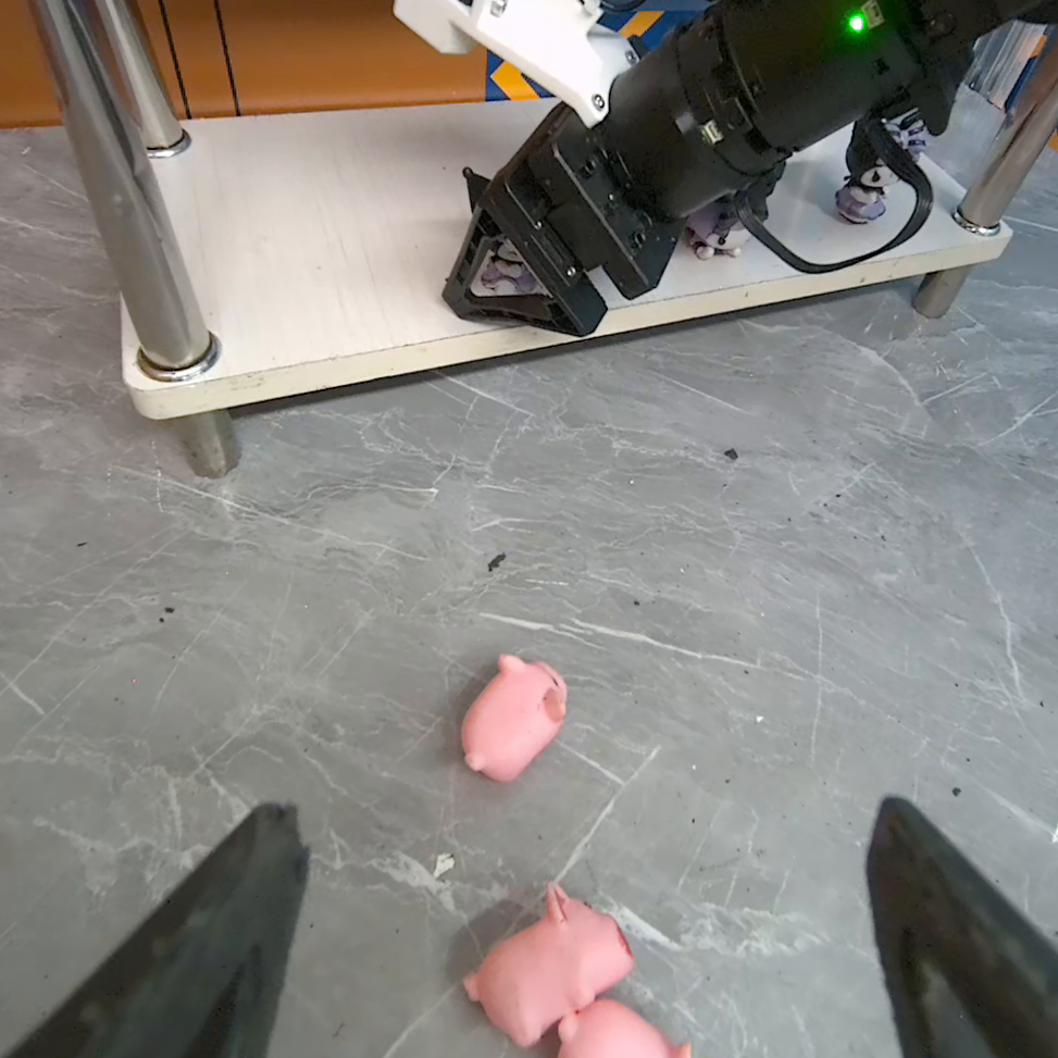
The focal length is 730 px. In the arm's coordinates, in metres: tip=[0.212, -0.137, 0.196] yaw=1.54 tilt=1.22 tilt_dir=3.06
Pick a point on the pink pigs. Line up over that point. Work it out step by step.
Pink pigs: pixel (547, 967)
Where the gripper would land: (487, 1019)
Gap right in the image ≈ 0.016 m
Gap up in the image ≈ 0.010 m
Image right, in the arm's axes = (cos(yaw), sin(yaw)) = (cos(1.54), sin(1.54)) = (0.031, 1.000)
Image up, in the arm's axes = (-sin(yaw), cos(yaw)) = (-1.000, 0.031)
Move = gap right · image right + gap up · image up = 0.016 · (0.031, 1.000) + 0.010 · (-1.000, 0.031) = (-0.010, 0.016) m
New position = tip + move = (0.212, -0.137) + (-0.010, 0.016) = (0.202, -0.121) m
Distance to move = √((-0.010)² + 0.016²) = 0.019 m
Lined up already (within 0.02 m)? 0.019 < 0.02, so yes
